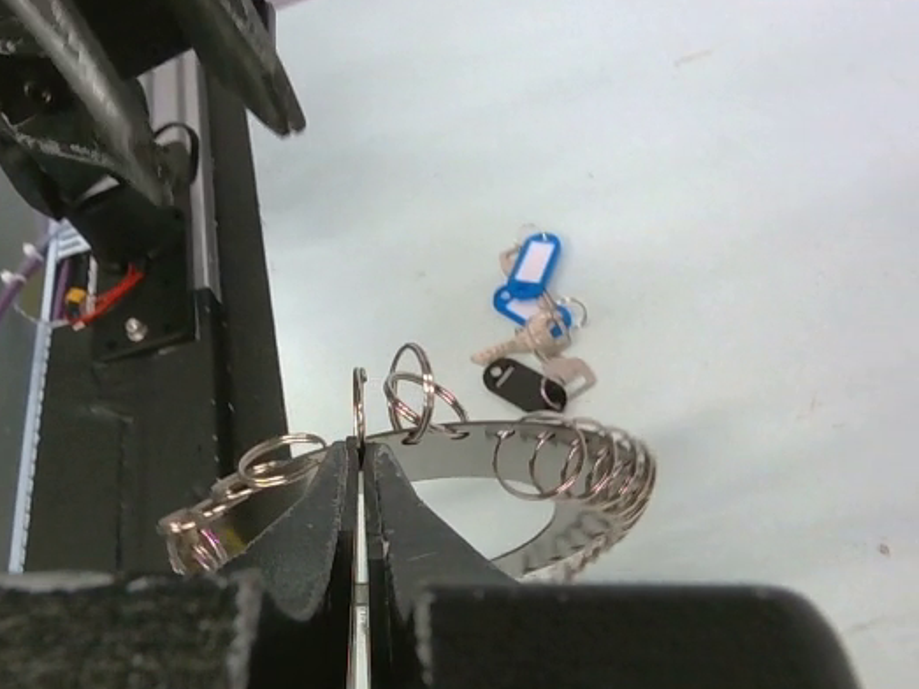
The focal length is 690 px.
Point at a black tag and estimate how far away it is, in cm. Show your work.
Position in the image: (510, 378)
Edge pixels: (485, 368), (564, 407)
Span in pixels = √((564 − 485)² + (407 − 368)²) = 88 px
Actual span ≈ 4.8 cm
Depth = focal length × actual span / span in pixels = 690 × 4.8 / 88 = 37.6 cm
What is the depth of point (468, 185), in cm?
45.0
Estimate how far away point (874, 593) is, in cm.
27.6
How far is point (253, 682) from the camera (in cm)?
3.7
